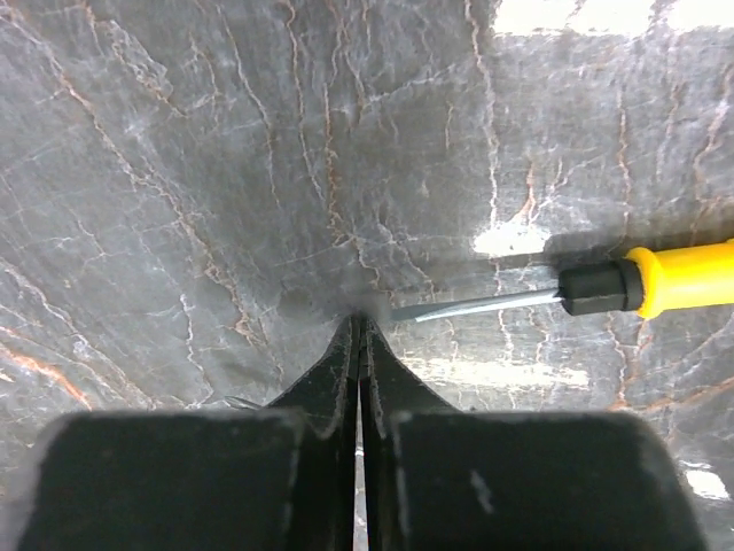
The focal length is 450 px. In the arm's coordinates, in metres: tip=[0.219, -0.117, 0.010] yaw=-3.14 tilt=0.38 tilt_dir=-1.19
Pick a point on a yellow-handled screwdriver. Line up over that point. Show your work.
Yellow-handled screwdriver: at (648, 281)
Where the gripper would land: (360, 324)
Offset right in the picture ~ 0.079 m
Offset up in the picture ~ 0.030 m
Picture right, in the arm's axes = (cos(yaw), sin(yaw)) = (cos(-3.14), sin(-3.14)) = (-1.000, -0.002)
Picture up, in the arm's axes = (-sin(yaw), cos(yaw)) = (0.002, -1.000)
Move = offset right * picture right + offset up * picture up = 0.079 * (-1.000, -0.002) + 0.030 * (0.002, -1.000) = (-0.079, -0.030) m
New position = tip + move = (0.219, -0.117) + (-0.079, -0.030) = (0.140, -0.147) m
Length of the move = sqrt((-0.079)**2 + (-0.030)**2) = 0.085 m
Lined up to begin with (within 0.02 m)? 0.085 >= 0.02, so no
